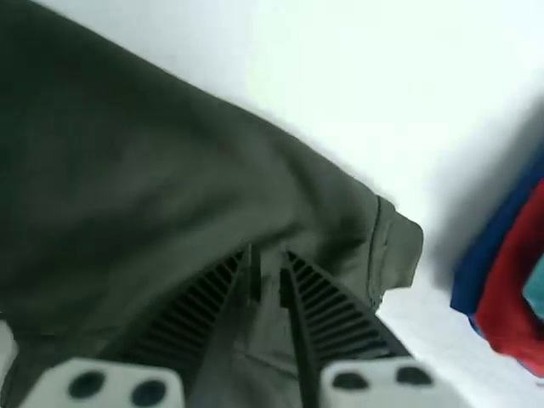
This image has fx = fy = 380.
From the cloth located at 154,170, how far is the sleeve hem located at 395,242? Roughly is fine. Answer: 13 cm.
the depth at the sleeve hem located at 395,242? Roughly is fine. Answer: 21 cm.
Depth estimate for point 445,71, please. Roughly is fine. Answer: 20 cm.
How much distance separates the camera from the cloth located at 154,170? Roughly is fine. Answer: 20 cm.
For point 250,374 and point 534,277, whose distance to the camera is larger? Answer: Point 250,374.
